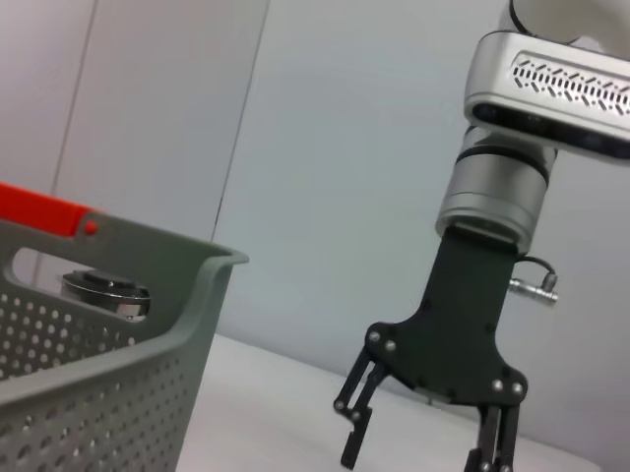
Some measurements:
**Question:** What depth does the camera see pixel <37, 202> at?
**Answer:** about 16.0 inches

**Question:** What depth does the camera see pixel <440, 37> at?
**Answer:** about 32.8 inches

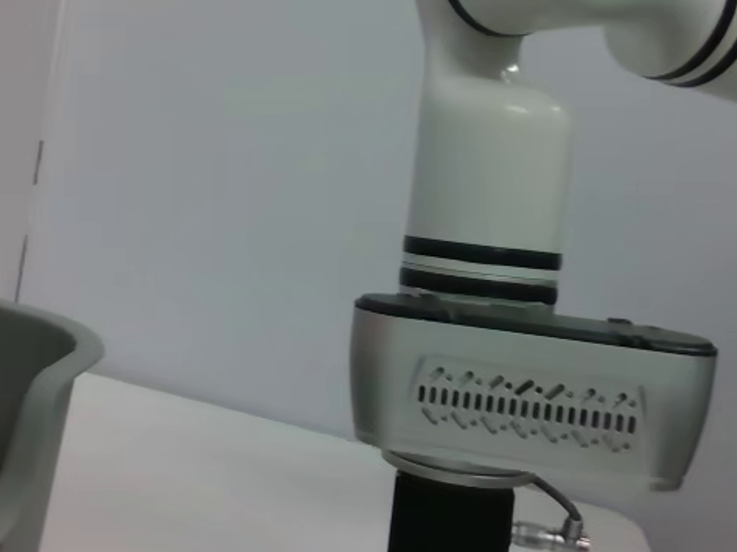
**Question:** What depth does the camera see pixel <563, 254> at?
**Answer:** about 32.5 inches

**Question:** What depth does the camera see pixel <322, 546> at?
**Answer:** about 25.2 inches

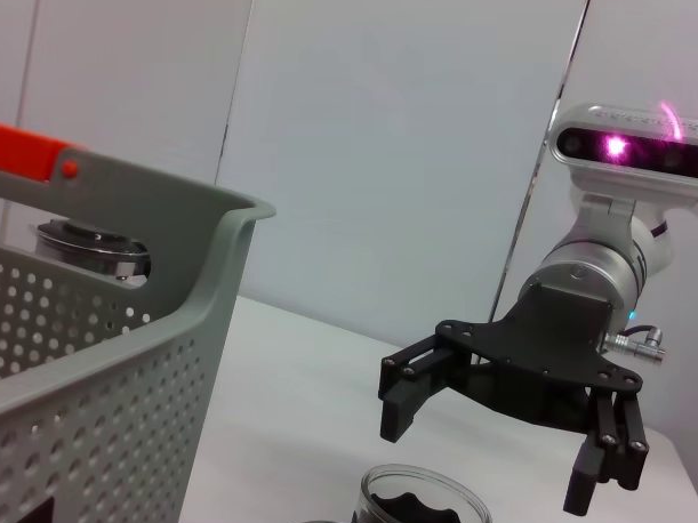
**Question:** What depth does the camera see pixel <395, 223> at?
**Answer:** about 32.8 inches

**Question:** What depth does the camera see pixel <277, 252> at?
**Answer:** about 34.8 inches

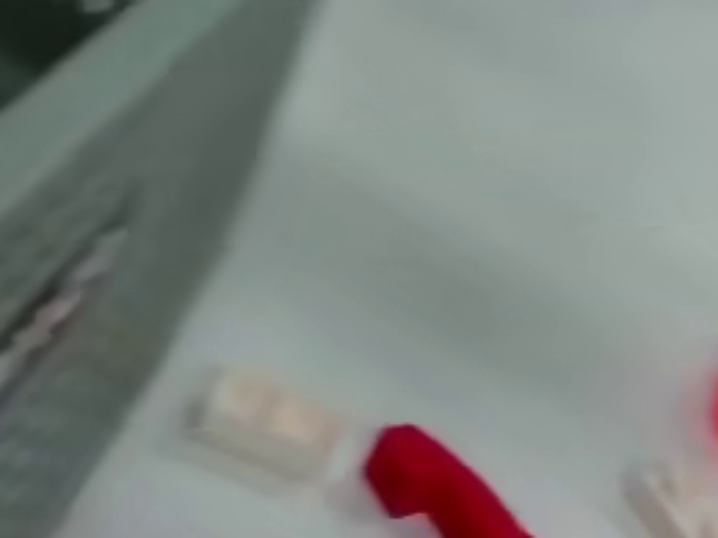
**Question:** What depth does the camera see pixel <708, 136> at?
**Answer:** about 21.6 inches

**Question:** What depth does the camera see pixel <556, 484> at?
**Answer:** about 16.2 inches

